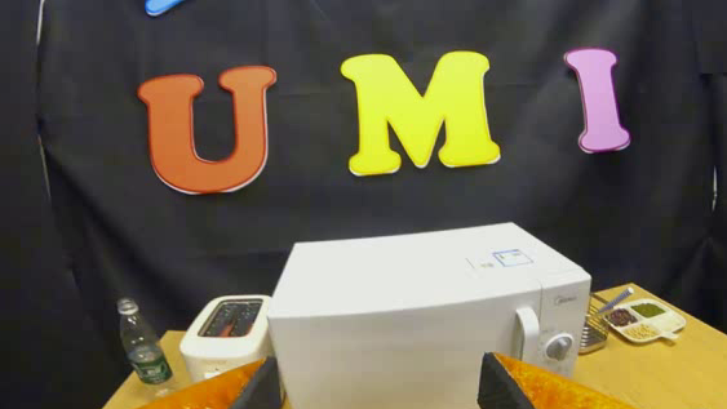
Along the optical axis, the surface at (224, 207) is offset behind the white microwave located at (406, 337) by 37.6 centimeters.
